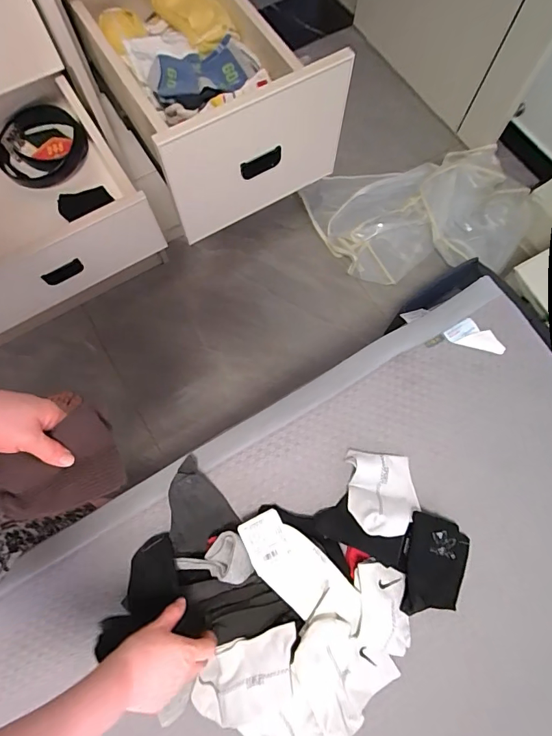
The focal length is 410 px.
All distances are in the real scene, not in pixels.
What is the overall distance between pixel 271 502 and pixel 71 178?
32.66 inches

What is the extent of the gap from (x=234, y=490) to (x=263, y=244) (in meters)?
0.930

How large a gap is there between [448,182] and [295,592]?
130.6cm

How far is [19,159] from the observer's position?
3.017 feet

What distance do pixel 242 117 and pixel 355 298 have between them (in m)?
0.810

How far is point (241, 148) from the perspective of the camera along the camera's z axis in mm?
608

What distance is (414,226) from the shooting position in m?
1.311

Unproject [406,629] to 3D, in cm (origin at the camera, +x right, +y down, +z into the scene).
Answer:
(18.9, 37.9, 59.3)

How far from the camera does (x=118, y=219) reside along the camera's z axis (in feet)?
2.435

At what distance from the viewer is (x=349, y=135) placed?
1.344 m

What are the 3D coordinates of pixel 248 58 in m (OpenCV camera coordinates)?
(-0.044, -0.500, 0.660)

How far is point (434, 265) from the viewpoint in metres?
1.288

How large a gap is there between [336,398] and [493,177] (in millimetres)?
1082

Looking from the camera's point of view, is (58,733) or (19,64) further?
(19,64)

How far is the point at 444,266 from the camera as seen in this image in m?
1.281

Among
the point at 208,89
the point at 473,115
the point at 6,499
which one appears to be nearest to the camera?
the point at 6,499

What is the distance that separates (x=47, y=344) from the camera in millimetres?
1282

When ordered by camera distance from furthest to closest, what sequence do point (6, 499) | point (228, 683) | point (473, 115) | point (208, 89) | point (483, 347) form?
point (473, 115) → point (483, 347) → point (208, 89) → point (228, 683) → point (6, 499)

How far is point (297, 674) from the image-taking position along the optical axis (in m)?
0.565

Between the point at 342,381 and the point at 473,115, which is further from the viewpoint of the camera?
the point at 473,115

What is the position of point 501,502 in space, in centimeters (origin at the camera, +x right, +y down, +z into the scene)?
(37.2, 22.1, 67.5)

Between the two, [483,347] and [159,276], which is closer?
[483,347]

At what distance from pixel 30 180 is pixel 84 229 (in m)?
0.302
